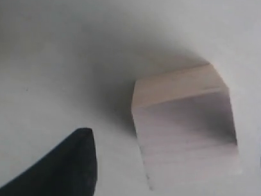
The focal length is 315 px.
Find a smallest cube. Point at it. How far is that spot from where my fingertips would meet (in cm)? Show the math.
Where the fingertips would meet: at (177, 149), depth ~ 12.0 cm
Smallest cube: at (184, 127), depth ~ 12.6 cm
Ahead = object depth - fingertip depth = 12.6 - 12.0 = 0.6 cm
Right of the fingertips ~ 0.3 cm
Down from the fingertips ~ -0.7 cm
Distance = sqrt(ahead**2 + right**2 + down**2) = sqrt(0.6**2 + 0.3**2 + (-0.7)**2) = 1.0 cm
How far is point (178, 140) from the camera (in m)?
0.127
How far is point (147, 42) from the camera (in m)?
0.157
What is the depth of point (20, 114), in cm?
16.1
